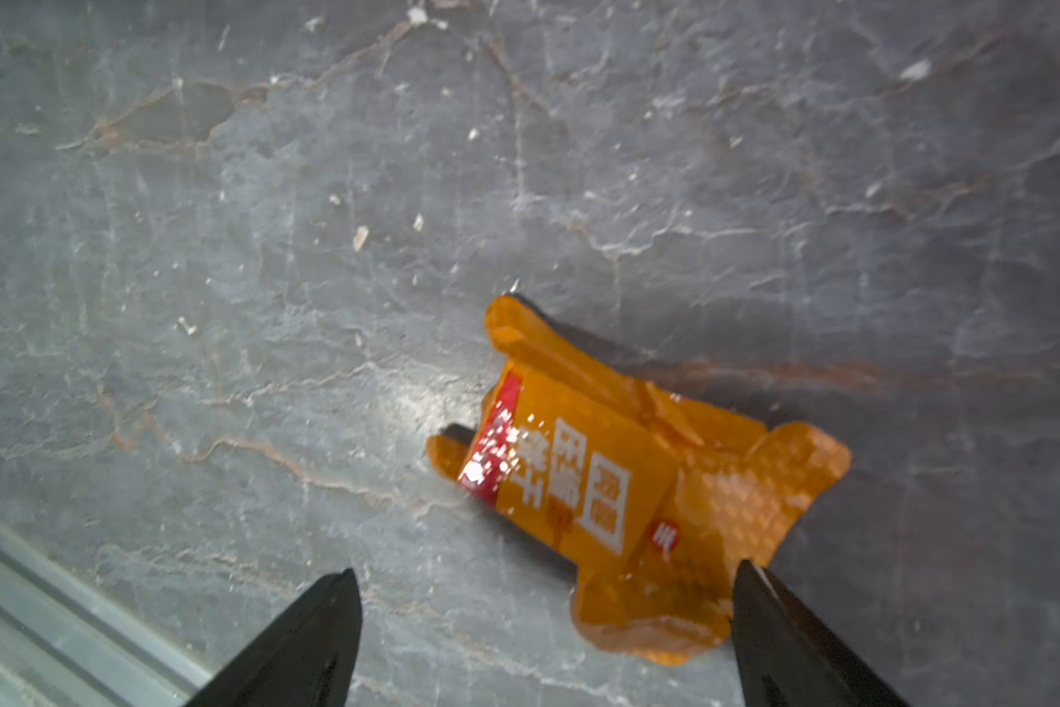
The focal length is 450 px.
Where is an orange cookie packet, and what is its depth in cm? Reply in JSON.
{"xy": [661, 488], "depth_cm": 9.6}
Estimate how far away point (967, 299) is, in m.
0.09
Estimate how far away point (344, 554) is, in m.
0.14
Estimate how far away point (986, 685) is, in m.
0.10
